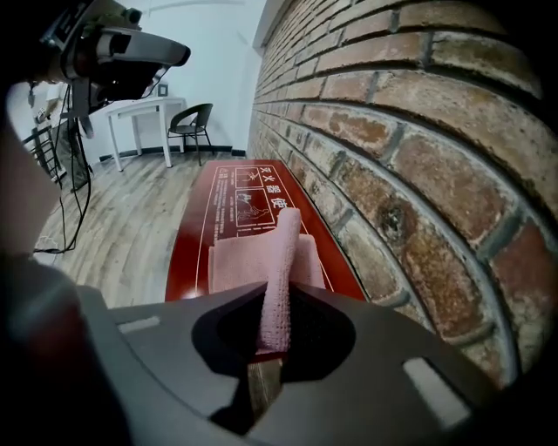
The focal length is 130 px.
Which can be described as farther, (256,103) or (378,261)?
(256,103)

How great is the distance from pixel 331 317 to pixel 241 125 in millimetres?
1959

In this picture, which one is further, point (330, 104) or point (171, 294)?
point (330, 104)

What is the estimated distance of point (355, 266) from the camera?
14.9cm

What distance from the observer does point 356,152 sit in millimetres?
142

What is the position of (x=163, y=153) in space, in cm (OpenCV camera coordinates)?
(-168.4, -95.8, 143.9)

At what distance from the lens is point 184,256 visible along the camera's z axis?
114 mm

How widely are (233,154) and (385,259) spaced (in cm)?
202.6

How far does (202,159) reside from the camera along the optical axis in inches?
57.73

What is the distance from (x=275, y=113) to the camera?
45.6 cm

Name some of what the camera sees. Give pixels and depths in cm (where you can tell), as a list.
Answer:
- white table (139,109)
- cloth (279,249): 10.8 cm
- box (228,199): 18.7 cm
- dark chair (192,122): 130.7 cm

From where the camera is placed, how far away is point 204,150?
1.657 meters

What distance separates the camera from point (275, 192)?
8.47 inches

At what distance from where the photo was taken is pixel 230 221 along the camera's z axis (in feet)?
0.513

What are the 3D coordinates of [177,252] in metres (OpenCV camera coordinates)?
(-0.106, 0.035, 0.116)

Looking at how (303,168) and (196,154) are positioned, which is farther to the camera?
(196,154)

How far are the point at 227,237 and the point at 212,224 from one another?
29 mm

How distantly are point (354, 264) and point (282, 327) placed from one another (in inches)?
5.02
